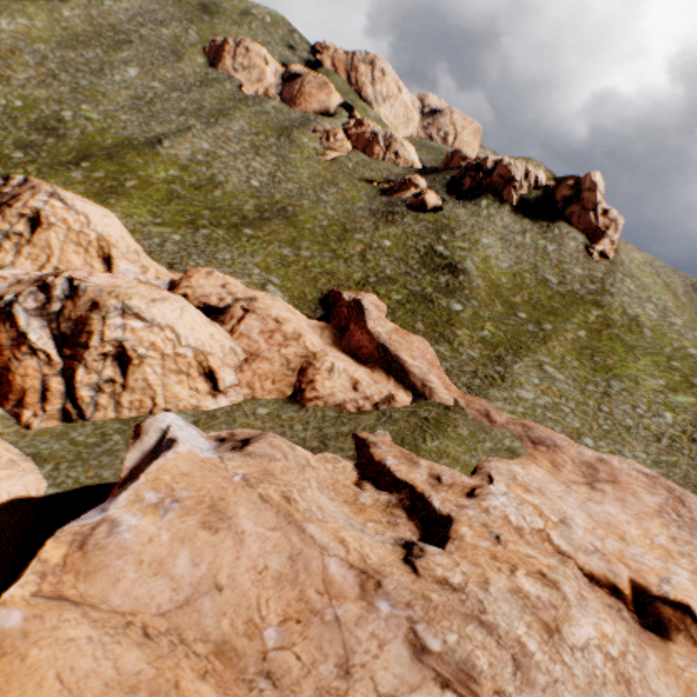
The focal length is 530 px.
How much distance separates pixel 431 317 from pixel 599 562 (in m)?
28.5

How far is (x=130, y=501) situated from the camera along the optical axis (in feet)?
62.7

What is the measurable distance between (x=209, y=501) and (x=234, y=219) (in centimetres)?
4599

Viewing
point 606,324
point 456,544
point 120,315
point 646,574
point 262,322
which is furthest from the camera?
point 606,324

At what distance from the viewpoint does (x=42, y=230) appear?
42.7m

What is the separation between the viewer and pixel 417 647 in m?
14.9

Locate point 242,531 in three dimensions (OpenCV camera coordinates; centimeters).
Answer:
(-354, 630, 1852)

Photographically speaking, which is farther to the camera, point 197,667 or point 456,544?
point 456,544

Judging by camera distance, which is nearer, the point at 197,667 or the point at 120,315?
the point at 197,667

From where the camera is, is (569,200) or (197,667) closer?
(197,667)

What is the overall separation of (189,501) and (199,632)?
4.80 metres

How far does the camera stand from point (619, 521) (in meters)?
25.6

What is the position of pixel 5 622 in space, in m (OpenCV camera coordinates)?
(-8.25, 6.74, 13.77)

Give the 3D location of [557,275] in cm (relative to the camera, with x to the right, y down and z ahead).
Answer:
(2379, -819, 5847)

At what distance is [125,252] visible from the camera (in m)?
45.2

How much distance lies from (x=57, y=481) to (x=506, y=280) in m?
44.0

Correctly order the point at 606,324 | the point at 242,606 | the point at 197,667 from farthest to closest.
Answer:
1. the point at 606,324
2. the point at 242,606
3. the point at 197,667

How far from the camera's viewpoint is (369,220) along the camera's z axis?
65.5 m

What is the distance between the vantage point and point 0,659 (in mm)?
13126

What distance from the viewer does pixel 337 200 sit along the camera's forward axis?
230ft

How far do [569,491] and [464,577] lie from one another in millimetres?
13687

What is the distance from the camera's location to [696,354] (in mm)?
48590

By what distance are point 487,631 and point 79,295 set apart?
29.5 metres
